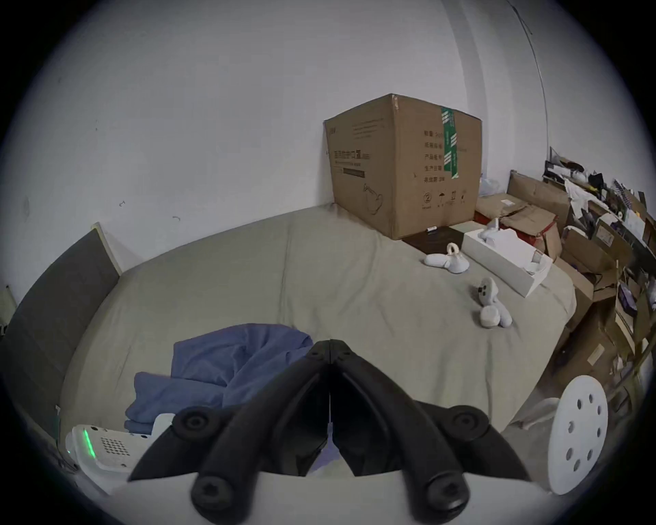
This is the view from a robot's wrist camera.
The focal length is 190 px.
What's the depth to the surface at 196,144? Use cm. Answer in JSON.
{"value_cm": 70.9}
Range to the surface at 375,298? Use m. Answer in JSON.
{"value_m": 0.427}
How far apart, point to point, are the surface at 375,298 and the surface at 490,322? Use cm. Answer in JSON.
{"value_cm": 26.5}
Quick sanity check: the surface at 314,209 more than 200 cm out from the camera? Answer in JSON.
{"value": false}
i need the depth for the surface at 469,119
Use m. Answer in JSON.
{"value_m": 0.493}
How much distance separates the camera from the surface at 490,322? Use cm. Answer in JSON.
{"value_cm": 29.4}
